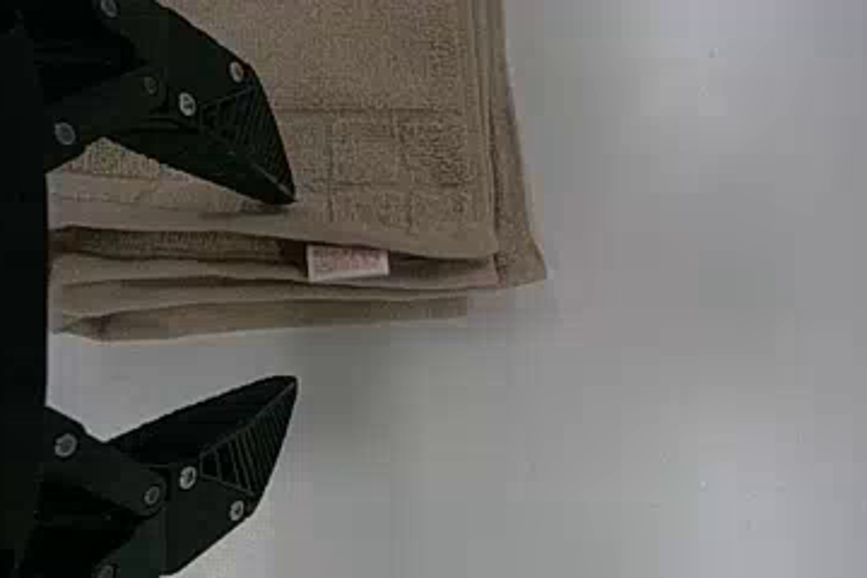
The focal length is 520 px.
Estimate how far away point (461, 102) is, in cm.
22.0
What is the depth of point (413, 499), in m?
0.20
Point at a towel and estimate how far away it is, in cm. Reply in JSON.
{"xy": [181, 258], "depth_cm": 17.6}
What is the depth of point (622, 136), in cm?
24.9
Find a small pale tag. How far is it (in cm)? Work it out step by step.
Pixel: (335, 263)
Endpoints: (309, 264), (388, 264)
Size in the image = 388 - 309 = 79 px
Real size: about 2.8 cm
Distance from the camera = focal length * real size / size in the image = 520 * 2.8 / 79 = 18.4 cm
